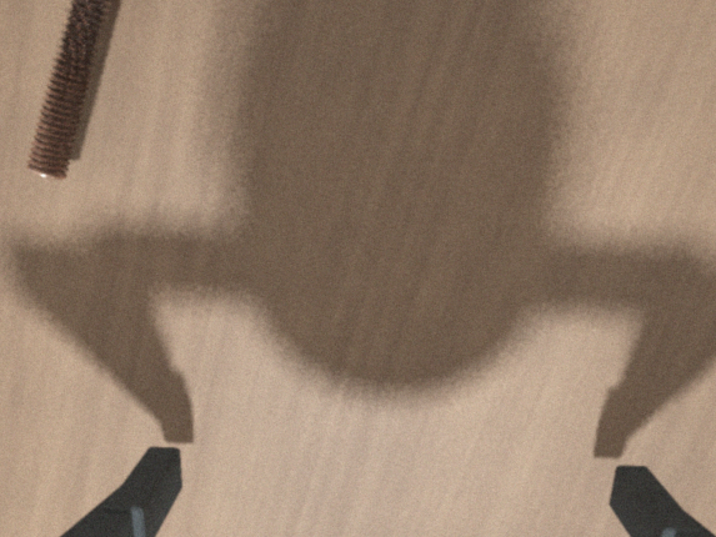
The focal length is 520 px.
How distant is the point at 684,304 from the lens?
0.13 meters

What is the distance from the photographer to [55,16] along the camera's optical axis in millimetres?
118

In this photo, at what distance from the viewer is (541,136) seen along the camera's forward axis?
0.12m

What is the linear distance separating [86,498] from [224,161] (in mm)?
104

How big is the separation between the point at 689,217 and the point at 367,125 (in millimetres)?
81

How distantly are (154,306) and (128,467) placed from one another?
4.9 centimetres

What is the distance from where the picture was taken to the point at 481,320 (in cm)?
13.3

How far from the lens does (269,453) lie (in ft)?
0.47

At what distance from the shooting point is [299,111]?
0.12 meters

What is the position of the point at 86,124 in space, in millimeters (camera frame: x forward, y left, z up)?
(124, 63, 34)

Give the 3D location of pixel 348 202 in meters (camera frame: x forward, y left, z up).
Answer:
(0.127, 0.002, 0.016)

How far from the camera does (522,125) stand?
12.2 cm

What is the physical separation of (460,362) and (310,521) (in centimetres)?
6.4

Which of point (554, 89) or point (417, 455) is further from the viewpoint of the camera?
point (417, 455)

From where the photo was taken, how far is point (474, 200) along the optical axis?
0.13m
